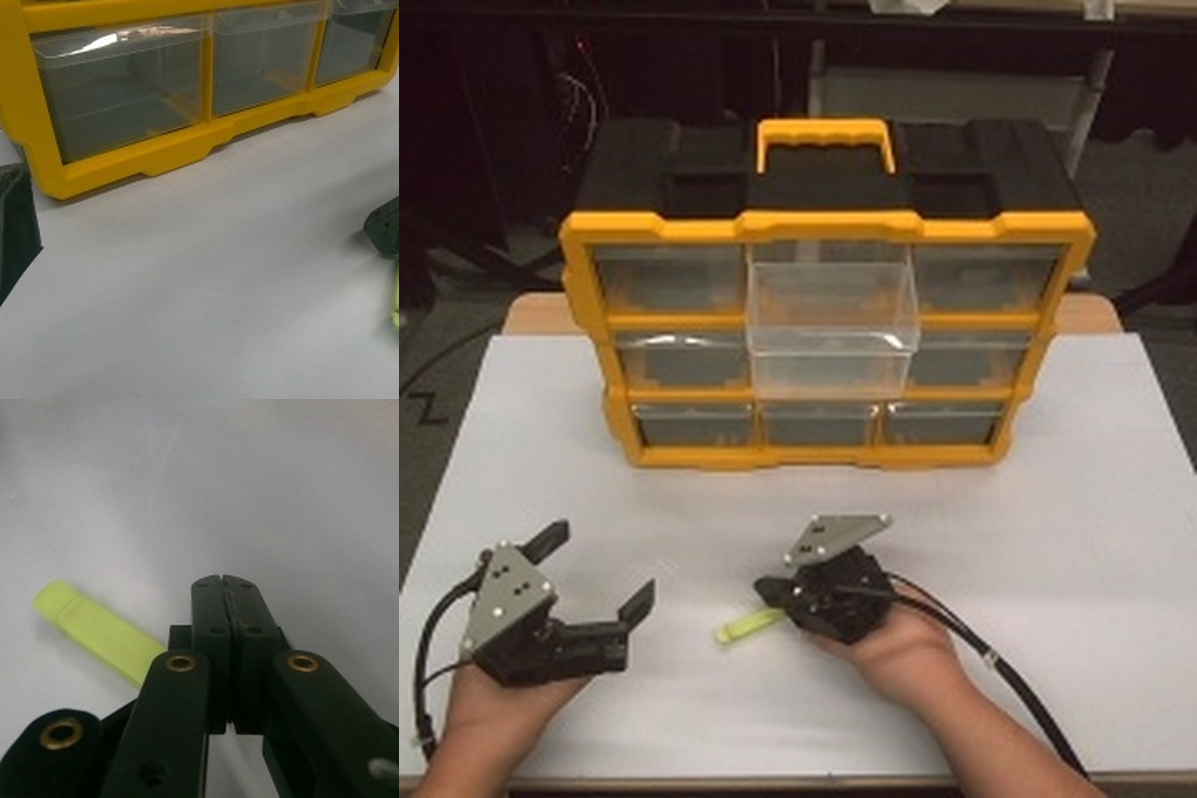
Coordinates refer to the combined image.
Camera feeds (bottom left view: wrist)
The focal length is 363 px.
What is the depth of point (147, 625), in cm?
12.2
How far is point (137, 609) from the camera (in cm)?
12.5
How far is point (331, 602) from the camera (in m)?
0.12
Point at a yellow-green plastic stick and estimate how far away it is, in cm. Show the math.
Pixel: (97, 631)
Edges: (84, 646), (110, 610)
Span in pixels = sqrt((110 - 84)^2 + (646 - 610)^2) = 44 px
Physical span: about 1.5 cm
Distance = focal length * physical span / span in pixels = 363 * 1.5 / 44 = 12.4 cm
